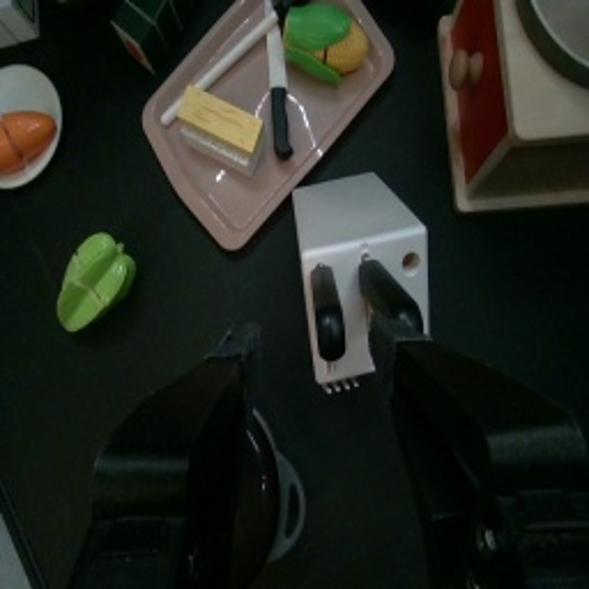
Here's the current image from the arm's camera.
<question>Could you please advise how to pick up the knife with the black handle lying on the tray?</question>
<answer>Grip it by its black handle and keep clear of the blade.</answer>
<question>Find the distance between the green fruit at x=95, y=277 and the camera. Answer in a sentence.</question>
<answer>It's roughly 33.4 cm from the lens.</answer>
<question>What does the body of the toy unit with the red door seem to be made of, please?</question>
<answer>Light-coloured wood</answer>
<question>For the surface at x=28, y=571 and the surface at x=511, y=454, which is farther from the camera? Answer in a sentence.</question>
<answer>The surface at x=28, y=571 is further away.</answer>
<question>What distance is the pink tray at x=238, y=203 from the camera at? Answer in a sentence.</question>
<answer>I'd estimate 36.3 cm.</answer>
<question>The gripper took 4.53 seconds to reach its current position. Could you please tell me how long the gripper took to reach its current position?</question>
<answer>It took 4.53 seconds.</answer>
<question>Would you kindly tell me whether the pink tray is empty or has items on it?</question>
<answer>The pink tray has several items on it.</answer>
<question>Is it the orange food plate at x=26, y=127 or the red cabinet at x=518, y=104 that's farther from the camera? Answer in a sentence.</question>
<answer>It would be the orange food plate.</answer>
